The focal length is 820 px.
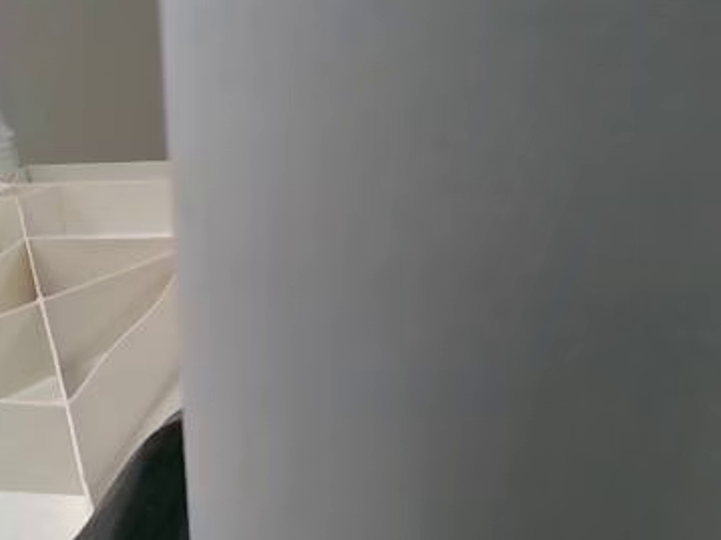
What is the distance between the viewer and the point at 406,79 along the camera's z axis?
1.89 inches

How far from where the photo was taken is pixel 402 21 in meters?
0.047

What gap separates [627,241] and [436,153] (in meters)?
0.013

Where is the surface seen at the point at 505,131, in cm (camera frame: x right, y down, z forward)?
(0.8, -0.8, 4.8)

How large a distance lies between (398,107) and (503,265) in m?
0.011

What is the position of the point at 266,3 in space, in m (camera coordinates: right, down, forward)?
(-0.006, -0.016, 0.050)

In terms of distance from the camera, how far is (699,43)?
0.047 m

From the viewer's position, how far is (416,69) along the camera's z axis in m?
0.048

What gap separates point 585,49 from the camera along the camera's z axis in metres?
0.047

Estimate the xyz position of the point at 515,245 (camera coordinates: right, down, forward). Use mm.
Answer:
(9, -1, 49)

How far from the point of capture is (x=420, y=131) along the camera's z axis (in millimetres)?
49

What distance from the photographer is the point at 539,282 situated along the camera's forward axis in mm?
50

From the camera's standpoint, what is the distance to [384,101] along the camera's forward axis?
0.049 meters

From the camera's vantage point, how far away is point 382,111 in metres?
0.049
